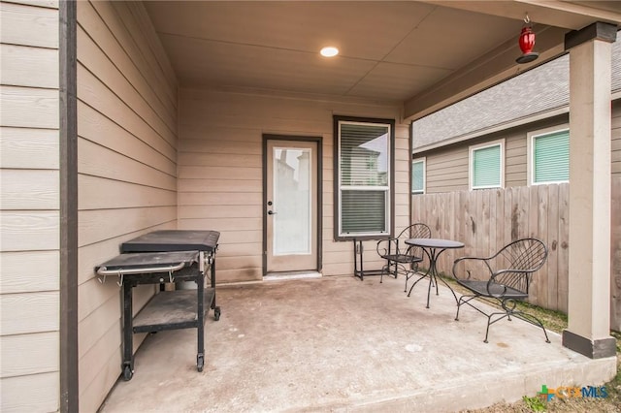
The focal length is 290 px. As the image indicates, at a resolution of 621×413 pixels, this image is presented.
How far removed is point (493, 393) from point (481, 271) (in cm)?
258

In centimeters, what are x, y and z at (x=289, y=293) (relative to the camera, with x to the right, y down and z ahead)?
(-25, 103, 340)

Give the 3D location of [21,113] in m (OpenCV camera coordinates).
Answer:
(-1.19, -0.38, 1.18)

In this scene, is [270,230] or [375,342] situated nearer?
[375,342]

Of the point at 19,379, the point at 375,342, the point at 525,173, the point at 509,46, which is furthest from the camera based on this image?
the point at 525,173

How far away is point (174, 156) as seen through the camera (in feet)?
11.4

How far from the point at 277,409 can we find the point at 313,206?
2.89m

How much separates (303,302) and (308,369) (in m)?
1.24

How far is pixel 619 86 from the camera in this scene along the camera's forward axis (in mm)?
3682

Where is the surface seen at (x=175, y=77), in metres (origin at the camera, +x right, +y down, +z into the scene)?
(-1.60, -1.53, 3.40)

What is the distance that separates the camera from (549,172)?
502 cm

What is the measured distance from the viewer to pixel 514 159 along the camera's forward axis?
5.55 metres

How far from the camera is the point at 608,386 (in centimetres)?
198

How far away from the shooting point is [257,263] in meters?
3.91

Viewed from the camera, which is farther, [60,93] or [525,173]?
[525,173]

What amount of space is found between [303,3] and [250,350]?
8.57ft

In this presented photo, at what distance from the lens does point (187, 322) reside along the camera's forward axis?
1865 mm

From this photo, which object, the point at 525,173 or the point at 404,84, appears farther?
the point at 525,173

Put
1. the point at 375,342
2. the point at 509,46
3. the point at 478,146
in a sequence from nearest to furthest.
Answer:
the point at 375,342 < the point at 509,46 < the point at 478,146

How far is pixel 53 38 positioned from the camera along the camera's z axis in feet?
3.97

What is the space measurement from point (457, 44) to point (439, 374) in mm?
2870

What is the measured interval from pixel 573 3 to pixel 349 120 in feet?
8.58

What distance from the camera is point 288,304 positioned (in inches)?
119
